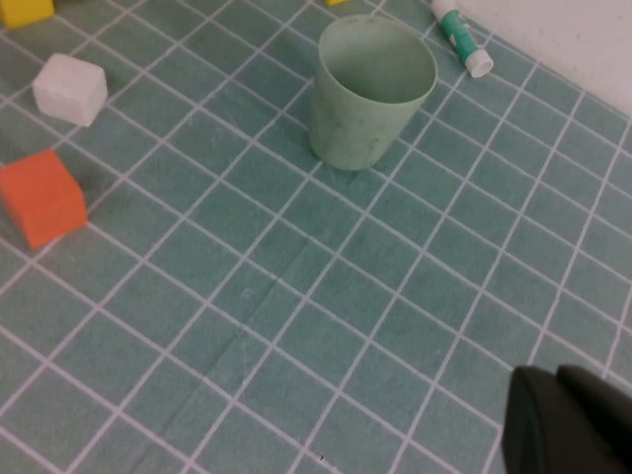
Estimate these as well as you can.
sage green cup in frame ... yes
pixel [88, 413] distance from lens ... 32.7 centimetres
